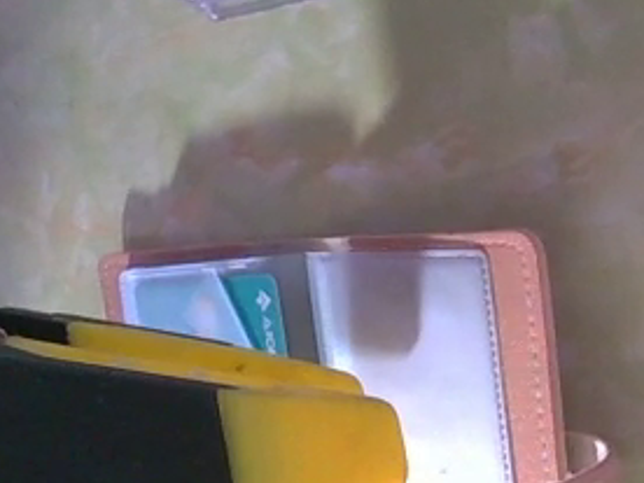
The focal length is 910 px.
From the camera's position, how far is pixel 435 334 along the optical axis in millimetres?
197

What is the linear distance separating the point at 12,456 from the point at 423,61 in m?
0.12

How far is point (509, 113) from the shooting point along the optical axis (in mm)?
195

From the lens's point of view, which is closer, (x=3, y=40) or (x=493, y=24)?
(x=493, y=24)

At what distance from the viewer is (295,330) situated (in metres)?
0.23

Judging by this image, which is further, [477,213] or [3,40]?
[3,40]

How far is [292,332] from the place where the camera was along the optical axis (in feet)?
0.74

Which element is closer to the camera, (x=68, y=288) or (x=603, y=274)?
(x=603, y=274)

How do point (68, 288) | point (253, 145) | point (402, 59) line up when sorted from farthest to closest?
point (68, 288) > point (253, 145) > point (402, 59)

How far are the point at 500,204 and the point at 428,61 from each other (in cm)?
3.7

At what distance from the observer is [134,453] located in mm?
126

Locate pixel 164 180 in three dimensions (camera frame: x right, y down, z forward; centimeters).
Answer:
(-4.4, -1.7, 27.1)

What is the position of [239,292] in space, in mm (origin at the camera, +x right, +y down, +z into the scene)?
(-20, 13, 235)

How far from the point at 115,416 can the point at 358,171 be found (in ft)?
0.37

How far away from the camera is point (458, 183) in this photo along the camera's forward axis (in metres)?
0.21

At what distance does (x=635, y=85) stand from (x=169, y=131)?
140 mm

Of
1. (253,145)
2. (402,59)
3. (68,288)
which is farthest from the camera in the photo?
(68,288)

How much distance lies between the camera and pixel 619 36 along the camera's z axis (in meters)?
0.18

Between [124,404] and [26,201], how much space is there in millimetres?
205

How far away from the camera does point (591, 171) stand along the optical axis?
0.18 m

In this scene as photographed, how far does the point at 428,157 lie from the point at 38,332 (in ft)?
0.29

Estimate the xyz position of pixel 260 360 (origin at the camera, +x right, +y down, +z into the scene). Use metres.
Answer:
(-0.012, 0.025, 0.198)

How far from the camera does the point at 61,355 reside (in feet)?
0.51
